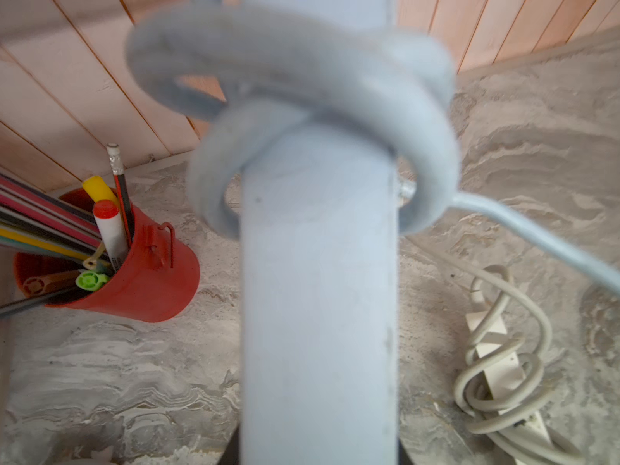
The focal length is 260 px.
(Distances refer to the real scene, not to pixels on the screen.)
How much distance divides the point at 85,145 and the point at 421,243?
40.5 cm

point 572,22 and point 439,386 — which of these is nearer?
point 439,386

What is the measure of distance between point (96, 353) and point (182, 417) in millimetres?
116

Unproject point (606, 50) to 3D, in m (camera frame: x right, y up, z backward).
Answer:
(0.459, 0.263, -0.403)

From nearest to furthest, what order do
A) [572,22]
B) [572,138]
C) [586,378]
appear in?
[586,378], [572,138], [572,22]

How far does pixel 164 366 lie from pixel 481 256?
1.180ft

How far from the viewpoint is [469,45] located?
0.38 metres

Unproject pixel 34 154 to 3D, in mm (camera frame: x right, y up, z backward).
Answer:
(-309, 82, -298)

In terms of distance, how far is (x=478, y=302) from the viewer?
0.902ft

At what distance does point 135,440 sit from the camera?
245 millimetres

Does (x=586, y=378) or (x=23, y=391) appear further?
(x=23, y=391)

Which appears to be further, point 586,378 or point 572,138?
point 572,138

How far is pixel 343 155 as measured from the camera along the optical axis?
5.6 centimetres

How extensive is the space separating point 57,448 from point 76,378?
0.06m

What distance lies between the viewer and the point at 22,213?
16.2 cm

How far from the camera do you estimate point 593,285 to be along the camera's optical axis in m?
0.28

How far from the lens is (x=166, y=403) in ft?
0.83

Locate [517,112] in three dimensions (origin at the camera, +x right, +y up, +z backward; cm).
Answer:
(29.4, 15.8, -36.7)

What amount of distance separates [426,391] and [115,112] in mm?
423

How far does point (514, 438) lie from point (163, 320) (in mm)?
322

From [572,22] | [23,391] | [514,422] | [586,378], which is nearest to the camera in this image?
[514,422]

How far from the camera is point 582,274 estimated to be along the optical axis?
0.919 feet

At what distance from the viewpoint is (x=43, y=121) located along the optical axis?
0.28 meters
